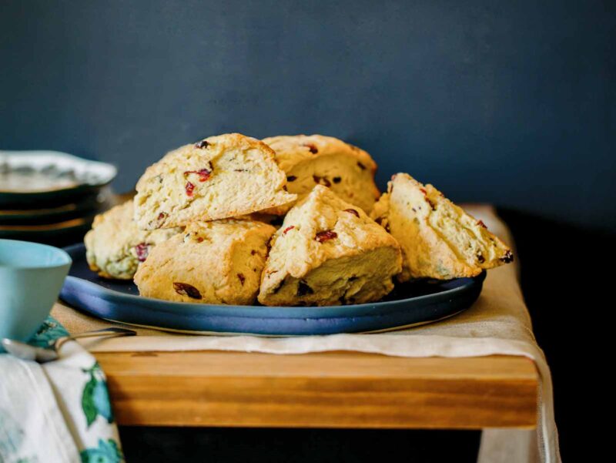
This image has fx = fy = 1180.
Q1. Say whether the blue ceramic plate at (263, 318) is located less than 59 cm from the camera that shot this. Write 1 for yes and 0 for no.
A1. 0

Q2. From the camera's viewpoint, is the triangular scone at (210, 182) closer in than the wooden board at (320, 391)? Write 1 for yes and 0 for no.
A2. 0

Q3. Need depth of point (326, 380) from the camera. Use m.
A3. Approximately 0.676 m.

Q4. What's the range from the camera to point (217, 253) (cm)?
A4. Its depth is about 77.7 cm.

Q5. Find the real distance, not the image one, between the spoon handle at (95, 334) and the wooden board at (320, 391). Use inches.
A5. 6.0 in or so.

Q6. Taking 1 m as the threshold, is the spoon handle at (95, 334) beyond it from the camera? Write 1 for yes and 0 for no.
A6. 0

